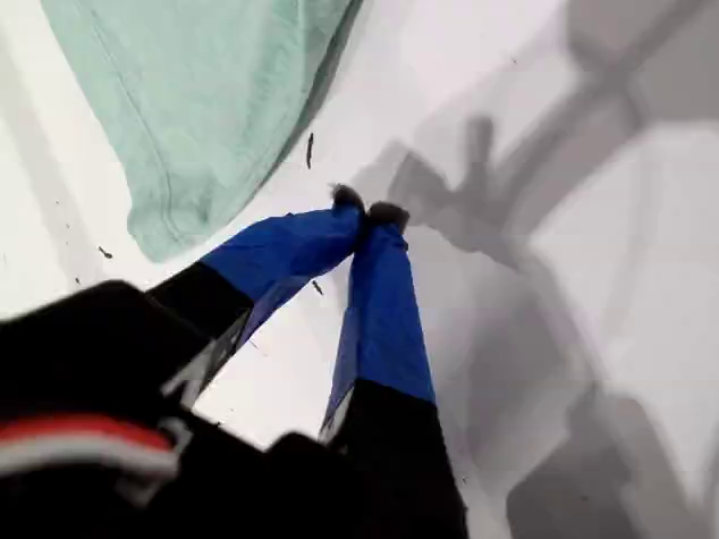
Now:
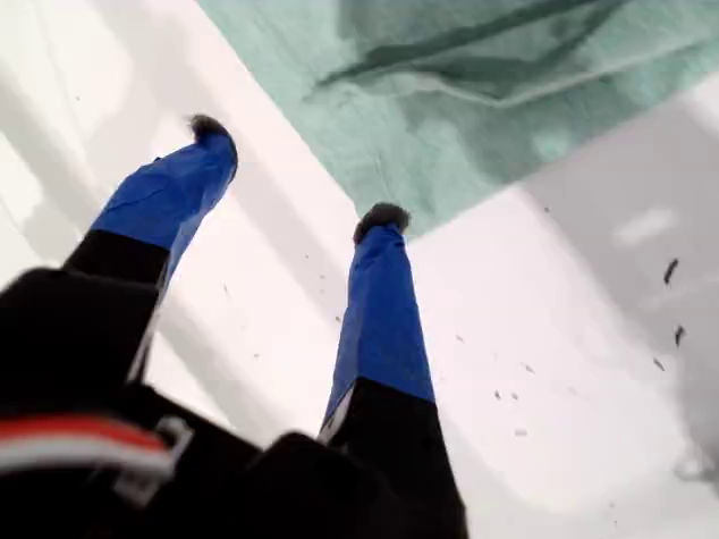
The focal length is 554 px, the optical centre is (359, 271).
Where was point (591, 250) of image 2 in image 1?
[255, 175]
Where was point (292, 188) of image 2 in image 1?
[48, 133]
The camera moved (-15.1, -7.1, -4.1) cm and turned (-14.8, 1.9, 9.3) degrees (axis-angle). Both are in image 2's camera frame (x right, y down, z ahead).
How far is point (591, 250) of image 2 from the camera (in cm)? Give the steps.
In image 1: (255, 175)
Lens distortion: small
Without the rotation = (255, 175) rotated by (14.8, -1.9, -9.3) degrees = (199, 38)
Disparity in x = 199 - 591 = -392 px
Pixels from centre = 199 - 359 = -160 px
Depth = (focal length × move right - pixels from centre × move ahead) / disparity = (554 × (-15.1) - (-160) × (-4.1)) / (-392) = (-8365.4 - 656) / (-392) = -9021.4 / (-392) = 23.0 cm
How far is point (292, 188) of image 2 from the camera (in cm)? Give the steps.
In image 1: (48, 133)
Lens distortion: small
Without the rotation = (48, 133) rotated by (14.8, -1.9, -9.3) degrees = (-41, 25)
Disparity in x = -41 - 292 = -333 px
Pixels from centre = -41 - 359 = -400 px
Depth = (focal length × move right - pixels from centre × move ahead) / disparity = (554 × (-15.1) - (-400) × (-4.1)) / (-333) = (-8365.4 - 1640) / (-333) = -10005.4 / (-333) = 30.0 cm
